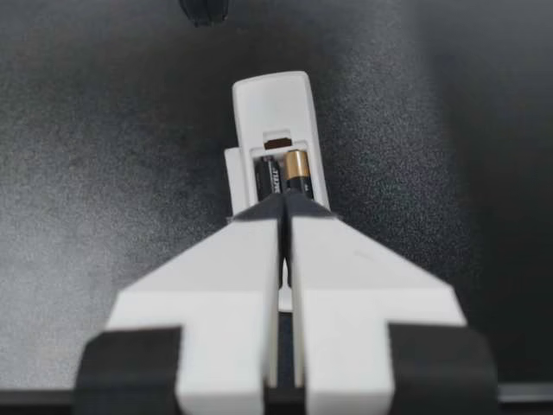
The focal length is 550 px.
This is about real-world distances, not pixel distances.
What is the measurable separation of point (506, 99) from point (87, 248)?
0.883 feet

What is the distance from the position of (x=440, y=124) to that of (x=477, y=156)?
3.0 centimetres

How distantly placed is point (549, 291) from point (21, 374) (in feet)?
0.96

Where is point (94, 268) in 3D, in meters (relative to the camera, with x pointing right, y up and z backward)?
(-0.105, -0.031, -0.322)

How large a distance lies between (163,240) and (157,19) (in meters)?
0.16

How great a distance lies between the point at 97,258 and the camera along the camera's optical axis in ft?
1.06

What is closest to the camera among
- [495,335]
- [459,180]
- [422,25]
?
[495,335]

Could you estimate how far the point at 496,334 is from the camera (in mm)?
290

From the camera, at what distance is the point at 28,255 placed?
32.8 cm

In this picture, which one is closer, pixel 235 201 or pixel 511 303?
pixel 511 303

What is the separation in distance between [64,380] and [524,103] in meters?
0.31

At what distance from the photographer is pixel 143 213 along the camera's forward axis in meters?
0.33

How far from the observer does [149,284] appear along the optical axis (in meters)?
0.07

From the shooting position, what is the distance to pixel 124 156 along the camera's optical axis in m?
0.35

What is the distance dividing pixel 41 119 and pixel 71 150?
3.4cm

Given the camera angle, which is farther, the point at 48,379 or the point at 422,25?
the point at 422,25

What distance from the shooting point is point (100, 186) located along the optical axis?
0.34 meters

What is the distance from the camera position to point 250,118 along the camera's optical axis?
31.9 cm

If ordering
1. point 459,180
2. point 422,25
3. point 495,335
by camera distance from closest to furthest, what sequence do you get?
point 495,335, point 459,180, point 422,25

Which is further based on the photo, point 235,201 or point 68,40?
point 68,40

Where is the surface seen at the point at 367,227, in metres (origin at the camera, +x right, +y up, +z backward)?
(0.054, -0.007, -0.316)

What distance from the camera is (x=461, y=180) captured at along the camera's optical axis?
32.1cm

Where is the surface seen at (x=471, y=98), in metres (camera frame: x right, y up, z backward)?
(0.122, 0.072, -0.339)
